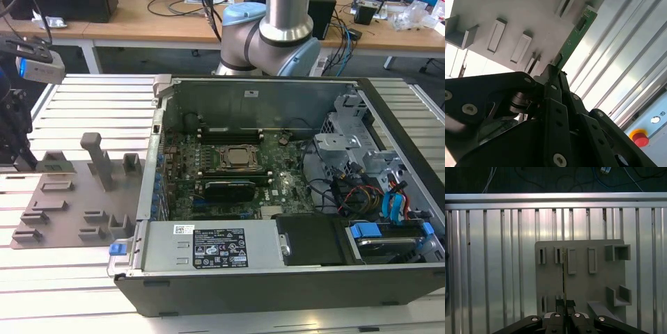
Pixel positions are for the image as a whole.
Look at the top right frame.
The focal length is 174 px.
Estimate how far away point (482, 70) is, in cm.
33.6
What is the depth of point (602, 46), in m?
0.306
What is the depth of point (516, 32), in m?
0.290
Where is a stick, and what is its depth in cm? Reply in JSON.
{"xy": [576, 34], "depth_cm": 16.5}
